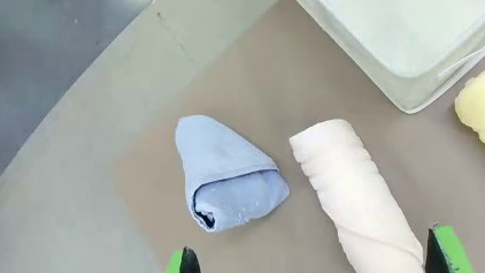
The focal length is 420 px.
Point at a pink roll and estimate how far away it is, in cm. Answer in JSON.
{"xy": [380, 245], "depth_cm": 43.2}
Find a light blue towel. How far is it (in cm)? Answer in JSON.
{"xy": [236, 184], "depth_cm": 46.0}
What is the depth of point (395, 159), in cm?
51.7
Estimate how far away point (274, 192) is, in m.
0.525
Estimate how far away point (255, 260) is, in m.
0.559
